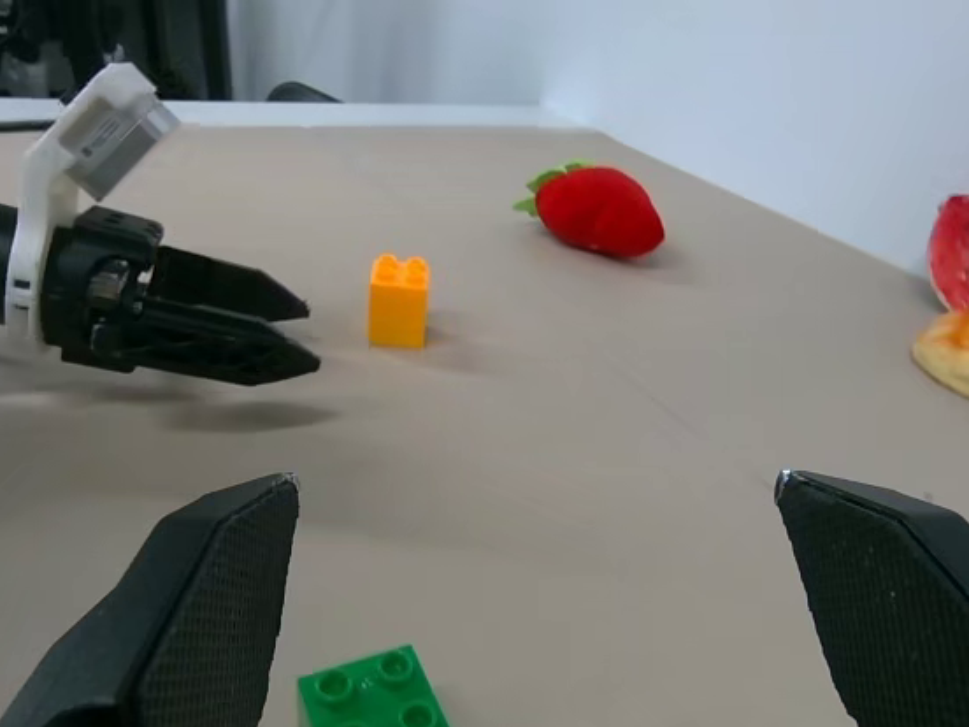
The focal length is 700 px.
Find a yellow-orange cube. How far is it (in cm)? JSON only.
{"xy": [401, 281], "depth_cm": 35.6}
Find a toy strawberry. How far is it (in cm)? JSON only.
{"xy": [592, 206], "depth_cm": 49.9}
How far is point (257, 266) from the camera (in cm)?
42.6
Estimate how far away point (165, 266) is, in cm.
31.2
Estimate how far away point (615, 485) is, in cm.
30.1
